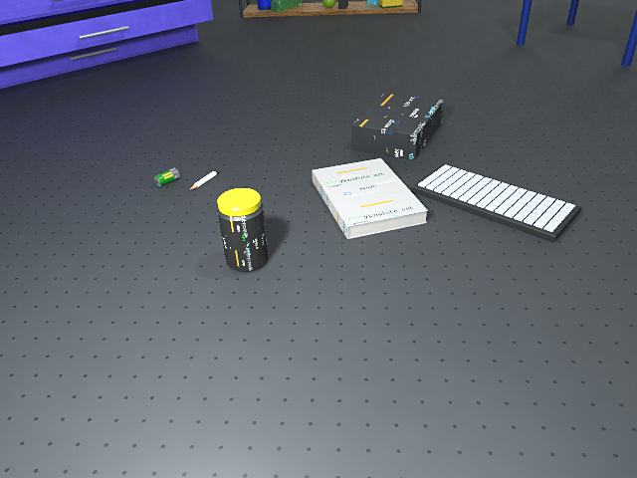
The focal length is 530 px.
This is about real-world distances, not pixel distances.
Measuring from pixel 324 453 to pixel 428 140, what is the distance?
887 mm

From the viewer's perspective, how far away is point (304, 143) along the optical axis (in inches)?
52.44

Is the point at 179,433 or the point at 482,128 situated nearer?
the point at 179,433

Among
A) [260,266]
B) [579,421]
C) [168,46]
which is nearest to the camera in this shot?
[579,421]

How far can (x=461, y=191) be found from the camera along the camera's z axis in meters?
1.077

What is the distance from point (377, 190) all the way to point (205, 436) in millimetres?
598

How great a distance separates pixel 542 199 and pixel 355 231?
14.97 inches

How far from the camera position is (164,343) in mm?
785

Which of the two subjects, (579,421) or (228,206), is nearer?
(579,421)

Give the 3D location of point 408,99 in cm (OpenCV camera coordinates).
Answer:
(23.4, -36.3, 138.3)

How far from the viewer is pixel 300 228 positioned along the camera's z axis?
1.020 metres

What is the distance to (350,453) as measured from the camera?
2.053 ft

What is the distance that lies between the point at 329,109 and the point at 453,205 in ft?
1.955

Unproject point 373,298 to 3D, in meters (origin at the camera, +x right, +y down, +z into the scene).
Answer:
(0.088, 0.094, 0.848)

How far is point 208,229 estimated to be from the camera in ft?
3.377

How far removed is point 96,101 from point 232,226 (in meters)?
1.041

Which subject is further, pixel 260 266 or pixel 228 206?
pixel 260 266

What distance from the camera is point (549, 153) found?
4.057 ft

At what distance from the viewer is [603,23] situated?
2169 mm

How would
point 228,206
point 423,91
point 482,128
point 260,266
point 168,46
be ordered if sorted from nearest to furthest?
point 228,206, point 260,266, point 482,128, point 423,91, point 168,46

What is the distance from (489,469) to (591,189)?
0.716 m

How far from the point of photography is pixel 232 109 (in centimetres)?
154.6

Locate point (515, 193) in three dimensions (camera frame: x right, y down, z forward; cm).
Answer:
(39.3, -9.0, 106.3)
